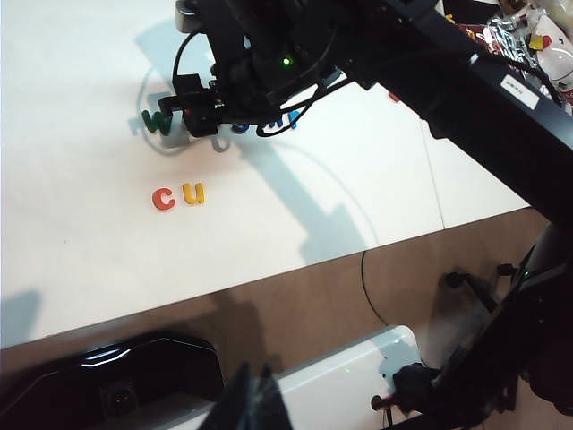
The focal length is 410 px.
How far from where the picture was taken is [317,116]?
587 mm

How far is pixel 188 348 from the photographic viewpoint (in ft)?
3.597

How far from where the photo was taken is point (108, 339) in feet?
3.593

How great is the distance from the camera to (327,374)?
53.3cm

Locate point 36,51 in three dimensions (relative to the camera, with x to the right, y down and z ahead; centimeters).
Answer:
(-25.4, -16.2, 40.1)

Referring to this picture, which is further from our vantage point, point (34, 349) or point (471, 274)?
point (471, 274)

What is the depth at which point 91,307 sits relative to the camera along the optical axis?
39.3cm

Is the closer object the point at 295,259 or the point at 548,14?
the point at 295,259

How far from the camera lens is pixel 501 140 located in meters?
0.256

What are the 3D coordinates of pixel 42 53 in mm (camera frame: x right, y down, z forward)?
(-250, -162, 404)

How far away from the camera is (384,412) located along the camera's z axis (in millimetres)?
574

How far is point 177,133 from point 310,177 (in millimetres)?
187

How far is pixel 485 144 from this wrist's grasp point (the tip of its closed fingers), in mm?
230

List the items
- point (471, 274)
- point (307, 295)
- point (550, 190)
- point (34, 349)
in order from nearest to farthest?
point (550, 190) < point (34, 349) < point (307, 295) < point (471, 274)

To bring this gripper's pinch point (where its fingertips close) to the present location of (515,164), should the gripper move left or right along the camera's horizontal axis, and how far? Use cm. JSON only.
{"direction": "right", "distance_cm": 15.0}

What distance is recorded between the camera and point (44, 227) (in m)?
0.383

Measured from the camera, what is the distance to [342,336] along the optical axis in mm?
1517

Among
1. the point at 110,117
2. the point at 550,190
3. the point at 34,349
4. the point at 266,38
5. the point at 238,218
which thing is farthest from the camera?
the point at 34,349

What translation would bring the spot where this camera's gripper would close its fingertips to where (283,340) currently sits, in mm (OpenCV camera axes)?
(-28, 385, 1285)

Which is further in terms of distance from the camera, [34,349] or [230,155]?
[34,349]

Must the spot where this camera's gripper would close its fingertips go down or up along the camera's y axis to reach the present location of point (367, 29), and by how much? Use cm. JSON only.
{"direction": "up", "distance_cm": 15.6}

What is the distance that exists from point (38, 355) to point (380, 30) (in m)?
1.111

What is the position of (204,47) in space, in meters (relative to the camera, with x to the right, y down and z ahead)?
(-0.111, -0.209, 0.504)

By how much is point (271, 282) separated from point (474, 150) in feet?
3.843

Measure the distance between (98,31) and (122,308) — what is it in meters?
0.294

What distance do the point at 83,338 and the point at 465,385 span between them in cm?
96.1

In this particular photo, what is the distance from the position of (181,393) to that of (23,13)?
3.076 ft
